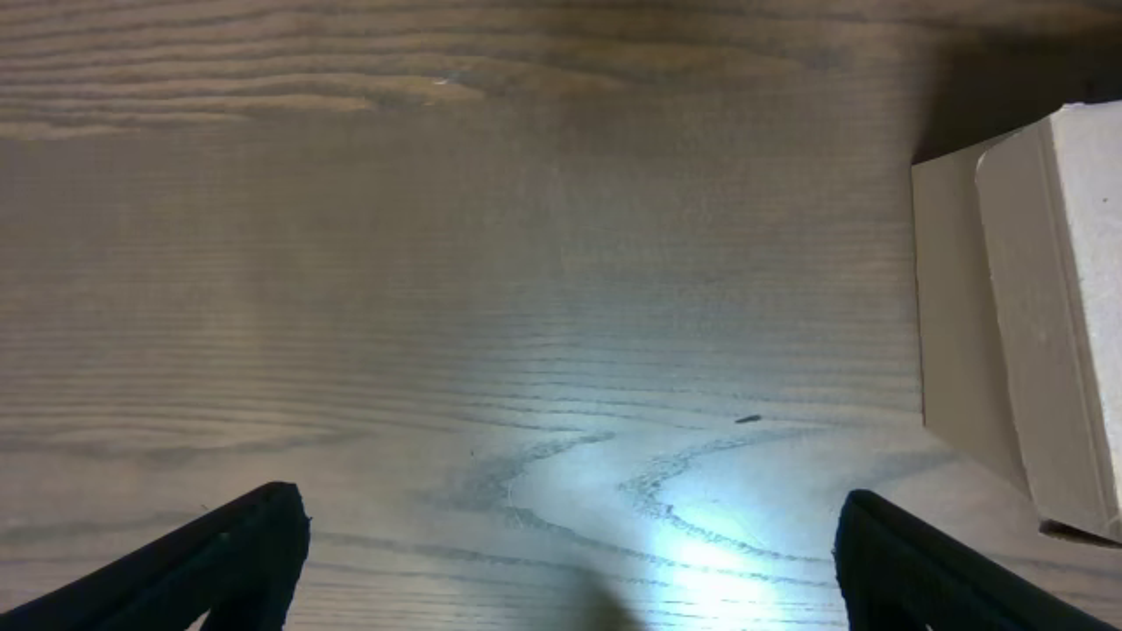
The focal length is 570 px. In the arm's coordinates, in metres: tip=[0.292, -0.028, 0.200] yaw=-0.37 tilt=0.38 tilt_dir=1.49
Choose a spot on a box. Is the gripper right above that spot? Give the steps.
Box: at (1028, 300)
Spot straight below the gripper: (608, 343)
Offset right in the image ≈ 0.149 m
Offset up in the image ≈ 0.033 m
Image right, in the arm's axes = (cos(yaw), sin(yaw)) = (cos(-0.37), sin(-0.37)) = (0.932, -0.362)
Image up, in the arm's axes = (-sin(yaw), cos(yaw)) = (0.362, 0.932)
Move = offset right × image right + offset up × image up = 0.149 × (0.932, -0.362) + 0.033 × (0.362, 0.932) = (0.151, -0.023) m
Target = tip + move = (0.292, -0.028) + (0.151, -0.023) = (0.443, -0.051) m
Length of the move = √(0.151² + (-0.023)²) = 0.153 m
Lined up (within 0.02 m)? 0.153 ≥ 0.02, so no
